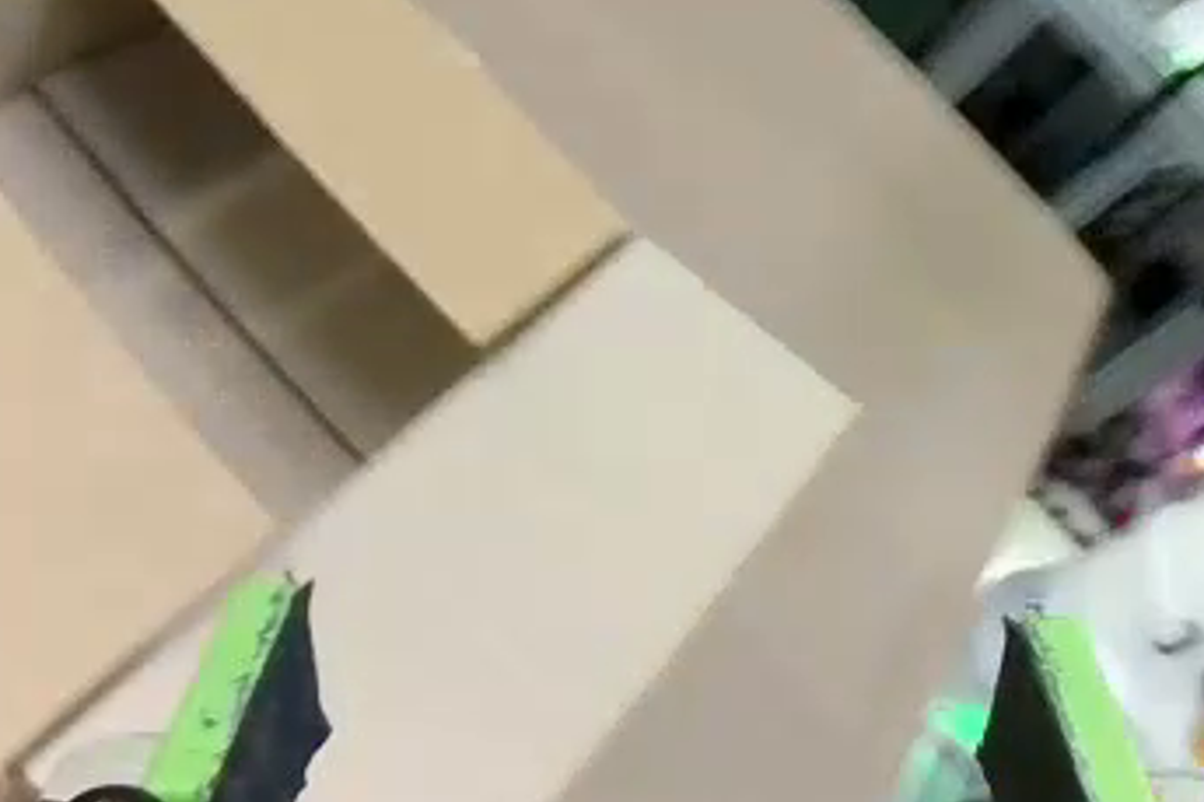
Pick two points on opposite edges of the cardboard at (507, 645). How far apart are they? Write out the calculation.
Physical span ≈ 12.5 cm
Edges: (329, 508), (614, 728)
Span in the image = √((614 - 329)² + (728 - 508)²) = 360 px
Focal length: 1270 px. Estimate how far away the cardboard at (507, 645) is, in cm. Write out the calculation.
Depth = focal length × physical span / span in the image = 1270 × 12.5 / 360 = 44.1 cm
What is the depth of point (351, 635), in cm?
40.4
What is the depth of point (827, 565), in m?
0.656
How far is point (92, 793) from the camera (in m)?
0.098
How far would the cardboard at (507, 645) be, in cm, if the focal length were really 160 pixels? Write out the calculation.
Depth = focal length × physical span / span in the image = 160 × 12.5 / 360 = 5.6 cm
